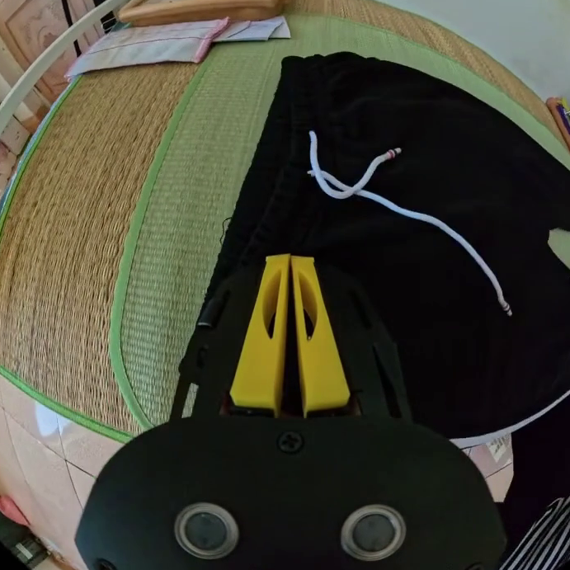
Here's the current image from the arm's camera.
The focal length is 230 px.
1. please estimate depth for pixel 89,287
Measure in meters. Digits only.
0.217
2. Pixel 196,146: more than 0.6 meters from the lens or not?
no
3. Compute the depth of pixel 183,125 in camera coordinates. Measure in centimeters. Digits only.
25.3
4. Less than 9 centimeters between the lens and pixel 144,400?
no
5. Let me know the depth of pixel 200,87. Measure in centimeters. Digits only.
26.4
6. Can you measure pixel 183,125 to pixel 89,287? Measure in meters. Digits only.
0.240
